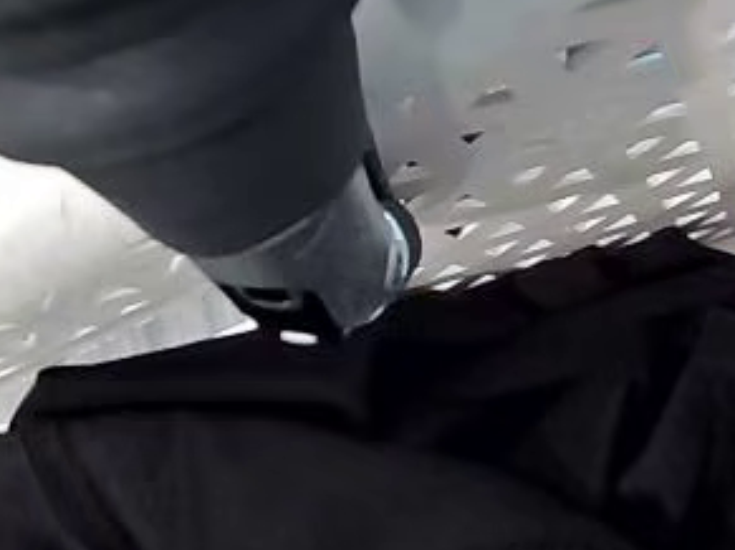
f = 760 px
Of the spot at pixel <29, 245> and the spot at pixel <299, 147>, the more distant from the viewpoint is the spot at pixel <29, 245>.
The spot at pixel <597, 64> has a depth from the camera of 3.5 in.
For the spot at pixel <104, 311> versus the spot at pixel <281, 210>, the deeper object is the spot at pixel <104, 311>.
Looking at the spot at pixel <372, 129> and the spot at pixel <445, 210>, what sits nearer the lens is the spot at pixel <372, 129>.
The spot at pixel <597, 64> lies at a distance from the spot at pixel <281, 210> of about 1.7 in.
